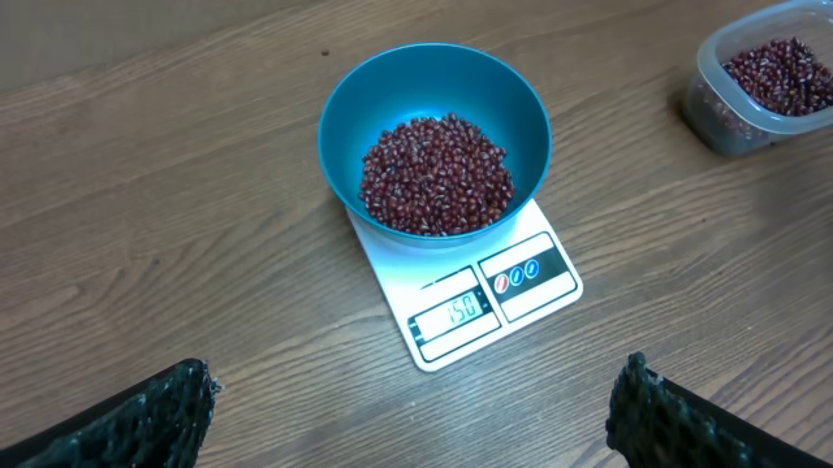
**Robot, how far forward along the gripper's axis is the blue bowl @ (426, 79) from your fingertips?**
Estimated 12.1 inches.

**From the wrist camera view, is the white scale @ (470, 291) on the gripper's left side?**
Nope.

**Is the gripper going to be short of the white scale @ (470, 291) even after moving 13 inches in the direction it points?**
Nope.

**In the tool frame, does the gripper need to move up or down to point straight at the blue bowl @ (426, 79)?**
In the gripper's frame, the vertical direction toward the blue bowl @ (426, 79) is up.

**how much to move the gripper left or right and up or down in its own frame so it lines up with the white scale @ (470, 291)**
It's 1.7 inches right and 4.7 inches down in the gripper's frame.

